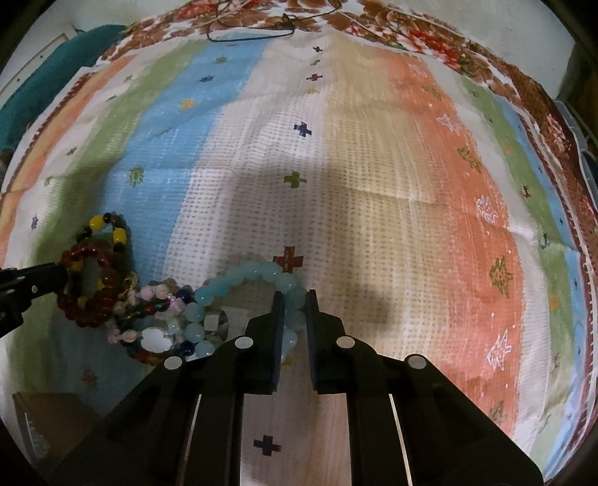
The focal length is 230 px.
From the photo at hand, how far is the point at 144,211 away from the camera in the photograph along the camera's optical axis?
5.95 inches

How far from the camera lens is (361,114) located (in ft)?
0.661

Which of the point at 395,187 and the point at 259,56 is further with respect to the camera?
the point at 259,56

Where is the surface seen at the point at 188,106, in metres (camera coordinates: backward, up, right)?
(-0.204, 0.156, -0.124)

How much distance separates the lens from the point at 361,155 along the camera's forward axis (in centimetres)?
17.7

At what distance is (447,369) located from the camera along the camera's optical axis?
0.391ft

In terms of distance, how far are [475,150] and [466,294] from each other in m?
0.198

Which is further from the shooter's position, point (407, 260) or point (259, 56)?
point (259, 56)

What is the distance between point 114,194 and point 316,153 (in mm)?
184

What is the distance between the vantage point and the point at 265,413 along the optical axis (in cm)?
10.5

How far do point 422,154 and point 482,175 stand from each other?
0.091m

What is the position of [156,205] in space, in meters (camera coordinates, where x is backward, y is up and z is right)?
(-0.153, 0.031, -0.111)

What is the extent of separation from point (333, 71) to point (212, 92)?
15.7 cm

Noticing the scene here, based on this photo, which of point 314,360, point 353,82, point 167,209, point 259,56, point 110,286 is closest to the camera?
point 314,360

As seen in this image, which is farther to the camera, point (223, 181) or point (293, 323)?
point (223, 181)

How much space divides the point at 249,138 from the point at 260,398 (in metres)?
0.190

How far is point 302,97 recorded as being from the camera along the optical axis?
0.200m

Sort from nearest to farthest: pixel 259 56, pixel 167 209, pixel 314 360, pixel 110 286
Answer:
1. pixel 314 360
2. pixel 110 286
3. pixel 167 209
4. pixel 259 56

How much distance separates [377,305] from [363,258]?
0.031 m

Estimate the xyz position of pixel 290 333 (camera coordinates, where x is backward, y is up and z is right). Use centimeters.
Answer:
(-12.0, -4.9, -0.5)

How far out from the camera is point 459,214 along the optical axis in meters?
0.162

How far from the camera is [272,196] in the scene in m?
0.156

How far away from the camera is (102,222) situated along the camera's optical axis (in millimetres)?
143
